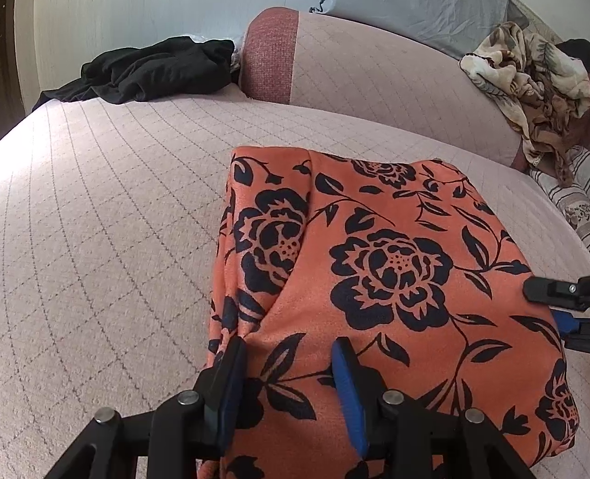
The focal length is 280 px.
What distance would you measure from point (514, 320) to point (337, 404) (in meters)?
0.132

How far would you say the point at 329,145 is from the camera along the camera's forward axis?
0.367 m

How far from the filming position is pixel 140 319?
147mm

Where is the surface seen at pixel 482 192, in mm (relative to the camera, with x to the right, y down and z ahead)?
(309, -87, 386)

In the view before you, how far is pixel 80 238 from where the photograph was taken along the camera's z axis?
180 millimetres

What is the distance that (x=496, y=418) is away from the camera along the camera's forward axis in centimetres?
8.9

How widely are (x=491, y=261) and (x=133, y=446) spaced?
0.742 feet

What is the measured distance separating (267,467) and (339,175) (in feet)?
0.628

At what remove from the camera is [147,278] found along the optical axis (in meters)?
0.170

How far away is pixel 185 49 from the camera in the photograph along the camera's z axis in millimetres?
411

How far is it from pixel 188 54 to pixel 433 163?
0.444 metres

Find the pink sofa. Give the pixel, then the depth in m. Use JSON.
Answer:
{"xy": [58, 215], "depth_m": 0.193}

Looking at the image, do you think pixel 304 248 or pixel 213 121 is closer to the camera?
pixel 304 248

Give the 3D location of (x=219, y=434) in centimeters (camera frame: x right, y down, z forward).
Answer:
(-2.0, 5.2, 6.0)

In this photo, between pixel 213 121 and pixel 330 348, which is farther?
pixel 213 121

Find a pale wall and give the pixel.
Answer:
[140,10]

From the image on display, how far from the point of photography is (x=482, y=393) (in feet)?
0.326

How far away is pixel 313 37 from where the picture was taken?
1.515ft

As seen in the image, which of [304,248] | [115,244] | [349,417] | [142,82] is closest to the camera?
[349,417]
